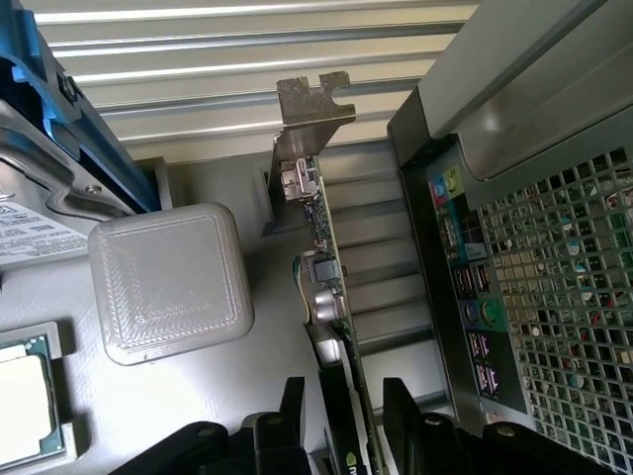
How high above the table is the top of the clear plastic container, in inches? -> 5.6 in
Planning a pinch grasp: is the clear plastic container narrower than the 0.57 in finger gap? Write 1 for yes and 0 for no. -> 0
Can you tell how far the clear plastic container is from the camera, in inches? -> 2.9 in
